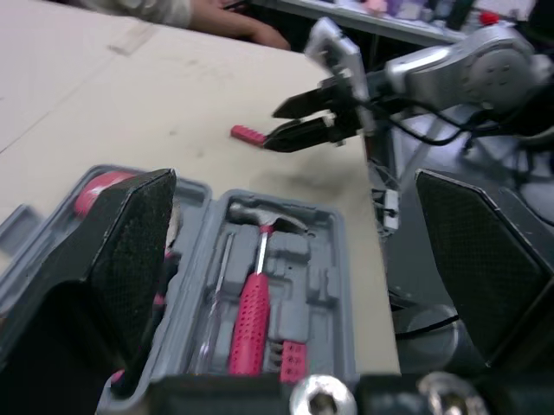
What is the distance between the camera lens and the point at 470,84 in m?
0.316

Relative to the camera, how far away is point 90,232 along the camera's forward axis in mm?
62

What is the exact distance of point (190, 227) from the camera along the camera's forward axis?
0.996 ft

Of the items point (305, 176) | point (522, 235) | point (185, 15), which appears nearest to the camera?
point (522, 235)

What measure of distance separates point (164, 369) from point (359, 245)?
0.674ft

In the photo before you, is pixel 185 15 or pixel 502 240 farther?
pixel 185 15

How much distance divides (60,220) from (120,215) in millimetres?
274

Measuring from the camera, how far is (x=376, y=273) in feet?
1.019

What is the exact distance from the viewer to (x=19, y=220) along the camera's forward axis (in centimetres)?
28.8

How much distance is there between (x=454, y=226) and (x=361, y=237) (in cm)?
27.3

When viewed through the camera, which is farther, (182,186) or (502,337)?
(182,186)

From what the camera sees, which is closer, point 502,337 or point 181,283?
point 502,337

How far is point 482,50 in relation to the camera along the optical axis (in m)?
0.297

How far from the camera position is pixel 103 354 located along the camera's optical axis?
0.209ft

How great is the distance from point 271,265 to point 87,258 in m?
0.238

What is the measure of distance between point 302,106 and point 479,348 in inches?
13.22

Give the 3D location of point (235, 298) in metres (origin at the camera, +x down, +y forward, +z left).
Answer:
(0.070, 0.260, 0.033)

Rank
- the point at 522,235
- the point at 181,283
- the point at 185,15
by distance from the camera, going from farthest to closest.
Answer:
the point at 185,15
the point at 181,283
the point at 522,235

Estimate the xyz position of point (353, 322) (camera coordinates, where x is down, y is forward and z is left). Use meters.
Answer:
(0.091, 0.269, -0.060)

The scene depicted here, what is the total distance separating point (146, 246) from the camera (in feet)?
0.249

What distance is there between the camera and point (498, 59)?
0.977 ft

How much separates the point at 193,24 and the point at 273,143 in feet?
2.131

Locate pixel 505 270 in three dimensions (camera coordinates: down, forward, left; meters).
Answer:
(0.012, 0.063, -0.043)
